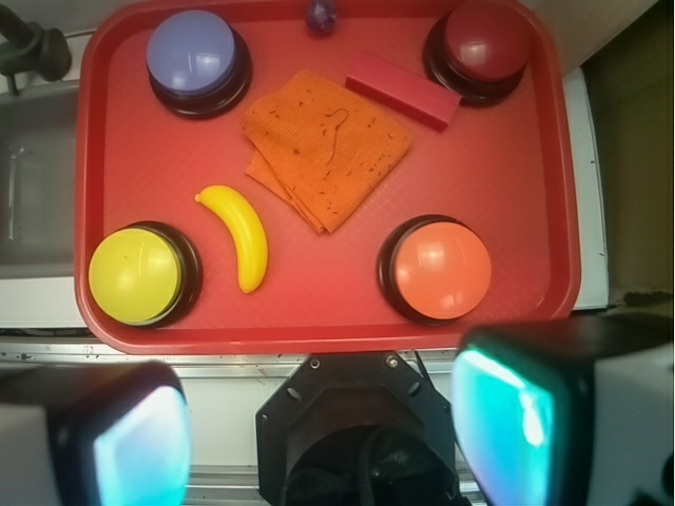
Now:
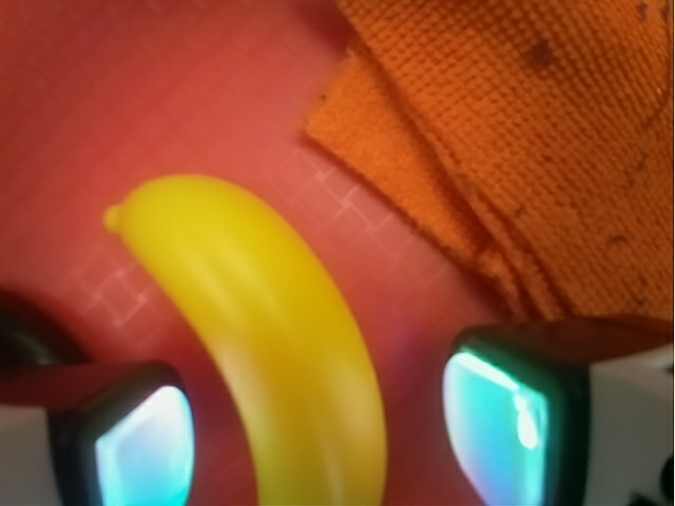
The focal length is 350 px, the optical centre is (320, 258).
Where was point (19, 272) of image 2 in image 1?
[164, 214]
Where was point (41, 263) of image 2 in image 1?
[172, 211]
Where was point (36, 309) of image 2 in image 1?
[171, 224]
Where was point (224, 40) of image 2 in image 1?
[222, 147]
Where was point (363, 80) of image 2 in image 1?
[259, 158]
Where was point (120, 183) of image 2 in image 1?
[195, 188]
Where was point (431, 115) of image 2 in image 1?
[274, 167]
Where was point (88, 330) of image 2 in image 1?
[188, 229]
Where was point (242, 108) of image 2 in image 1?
[228, 166]
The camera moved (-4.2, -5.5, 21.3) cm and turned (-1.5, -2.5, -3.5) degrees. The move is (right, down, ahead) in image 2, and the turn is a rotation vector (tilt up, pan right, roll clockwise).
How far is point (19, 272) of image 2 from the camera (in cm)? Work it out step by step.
Match in image 1: (164, 214)
Lens distortion: too large to triangulate
Depth by eye ≈ 7.9 cm
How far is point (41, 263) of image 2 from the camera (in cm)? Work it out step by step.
Match in image 1: (172, 211)
Lens distortion: too large to triangulate
Depth by eye ≈ 7.9 cm
